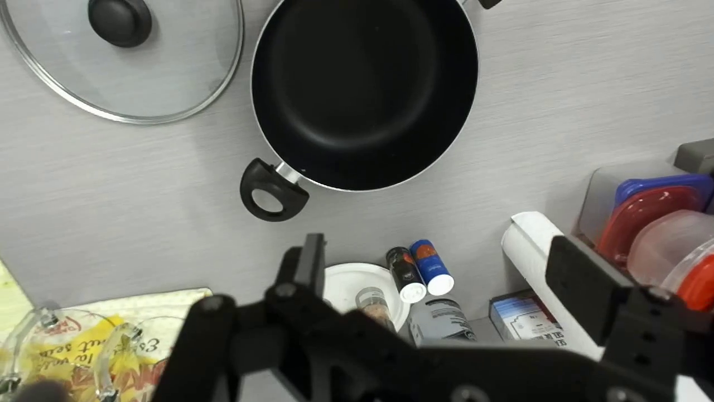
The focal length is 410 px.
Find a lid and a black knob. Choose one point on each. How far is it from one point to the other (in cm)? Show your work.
Lid: at (135, 57), depth ~ 46.8 cm
Black knob: at (120, 17), depth ~ 39.7 cm
Offset in the image plane ~ 2.8 cm
Depth offset = 46.8 - 39.7 = 7.1 cm
Total distance = sqrt(offset in the image plane**2 + depth offset**2) = sqrt(2.8**2 + 7.1**2) = 7.6 cm
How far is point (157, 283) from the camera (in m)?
0.627
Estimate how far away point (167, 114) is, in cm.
50.5
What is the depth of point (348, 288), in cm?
65.9
